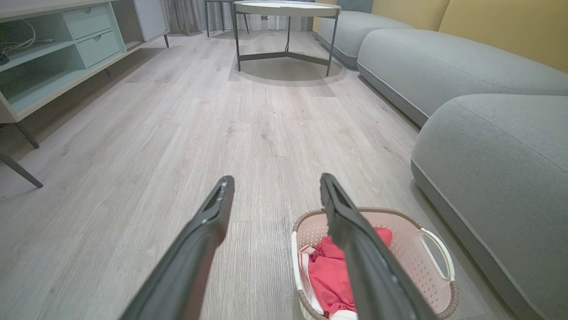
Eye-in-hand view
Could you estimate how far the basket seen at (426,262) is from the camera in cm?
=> approximately 45 centimetres
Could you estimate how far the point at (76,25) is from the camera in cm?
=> approximately 111 centimetres
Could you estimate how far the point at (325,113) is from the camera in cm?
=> approximately 124 centimetres
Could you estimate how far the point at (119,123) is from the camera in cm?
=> approximately 110 centimetres
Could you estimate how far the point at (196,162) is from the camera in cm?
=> approximately 87 centimetres
